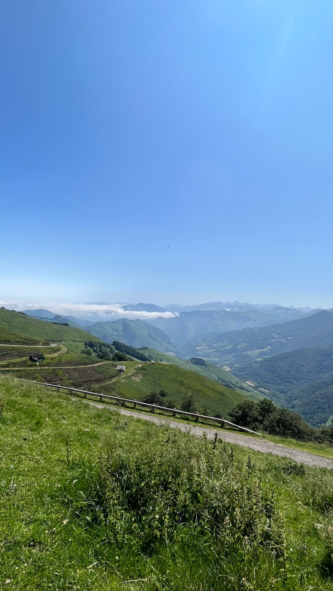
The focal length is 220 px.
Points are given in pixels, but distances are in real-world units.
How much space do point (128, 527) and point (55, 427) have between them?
6.88m

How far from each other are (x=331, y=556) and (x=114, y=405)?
26.2 metres

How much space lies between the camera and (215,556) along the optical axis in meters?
3.93

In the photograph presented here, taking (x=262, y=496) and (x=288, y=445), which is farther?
(x=288, y=445)

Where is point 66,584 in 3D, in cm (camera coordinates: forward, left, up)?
(337, 152, -441)

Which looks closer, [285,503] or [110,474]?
[110,474]

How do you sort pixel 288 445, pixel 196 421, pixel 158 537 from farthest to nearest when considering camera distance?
pixel 196 421 → pixel 288 445 → pixel 158 537

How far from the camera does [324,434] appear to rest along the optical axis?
1554 inches

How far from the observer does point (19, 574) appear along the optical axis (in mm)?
3373

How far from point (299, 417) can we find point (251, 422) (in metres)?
14.7

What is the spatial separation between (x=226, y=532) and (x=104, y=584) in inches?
85.7

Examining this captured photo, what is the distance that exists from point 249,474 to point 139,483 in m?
3.76

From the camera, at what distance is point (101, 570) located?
3.73 metres

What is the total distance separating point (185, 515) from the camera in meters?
4.72

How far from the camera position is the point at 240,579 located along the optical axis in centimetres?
341

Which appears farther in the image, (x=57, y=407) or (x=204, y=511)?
(x=57, y=407)

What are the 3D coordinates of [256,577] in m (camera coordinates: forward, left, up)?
(3.42, -1.40, -4.37)

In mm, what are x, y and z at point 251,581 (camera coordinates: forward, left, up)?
(3355, -1282, -4336)

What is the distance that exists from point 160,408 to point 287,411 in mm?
28979

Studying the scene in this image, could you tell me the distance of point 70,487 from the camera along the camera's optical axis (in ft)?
18.3

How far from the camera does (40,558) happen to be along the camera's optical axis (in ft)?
12.3

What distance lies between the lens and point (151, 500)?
475 cm

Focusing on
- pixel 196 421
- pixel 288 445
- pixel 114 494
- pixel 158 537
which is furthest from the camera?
pixel 196 421
